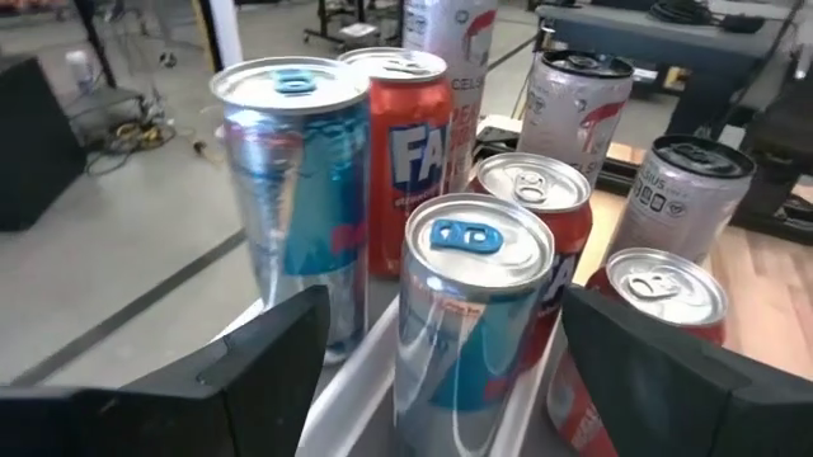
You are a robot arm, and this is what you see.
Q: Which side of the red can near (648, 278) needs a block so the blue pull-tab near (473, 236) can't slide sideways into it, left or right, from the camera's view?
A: Left
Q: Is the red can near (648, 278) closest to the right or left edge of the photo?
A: Right
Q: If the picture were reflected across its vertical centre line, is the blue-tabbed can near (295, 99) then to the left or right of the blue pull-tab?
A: Right
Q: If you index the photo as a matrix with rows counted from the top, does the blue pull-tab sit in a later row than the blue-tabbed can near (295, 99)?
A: Yes
